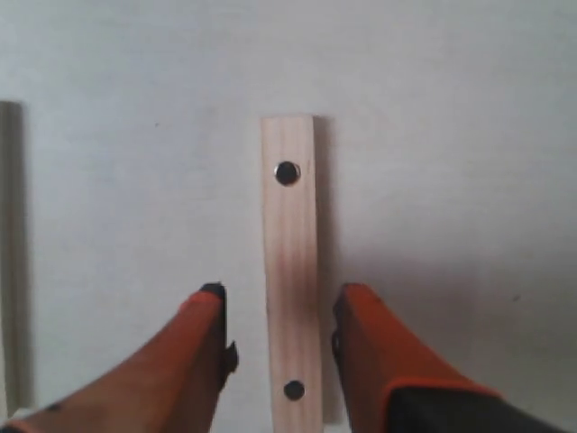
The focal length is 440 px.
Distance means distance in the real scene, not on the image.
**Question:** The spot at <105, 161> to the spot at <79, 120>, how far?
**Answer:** 15 millimeters

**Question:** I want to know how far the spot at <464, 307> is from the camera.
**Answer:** 156 millimeters

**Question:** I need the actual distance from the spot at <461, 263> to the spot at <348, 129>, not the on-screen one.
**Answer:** 60 millimeters

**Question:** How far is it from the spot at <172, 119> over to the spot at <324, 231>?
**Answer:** 63 millimeters

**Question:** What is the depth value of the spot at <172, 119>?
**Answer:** 147 millimeters

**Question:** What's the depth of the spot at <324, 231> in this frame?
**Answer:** 152 millimeters

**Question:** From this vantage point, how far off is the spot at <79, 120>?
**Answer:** 147 millimeters

